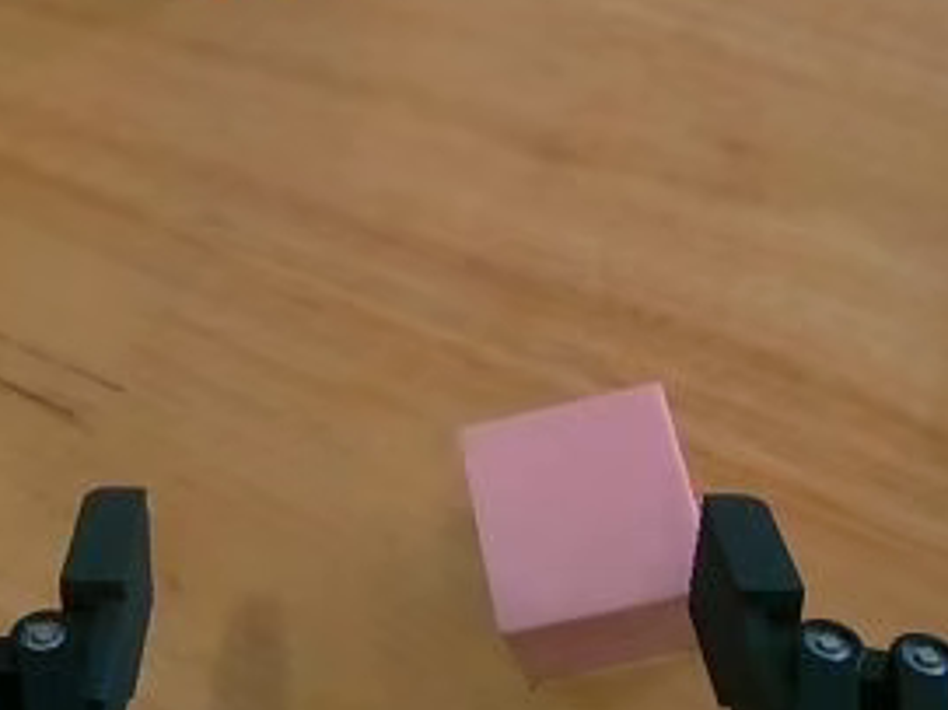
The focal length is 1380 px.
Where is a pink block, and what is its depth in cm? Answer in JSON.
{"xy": [582, 494], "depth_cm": 19.2}
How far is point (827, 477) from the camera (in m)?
0.21
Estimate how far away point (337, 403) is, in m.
0.24
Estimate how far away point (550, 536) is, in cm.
19.0
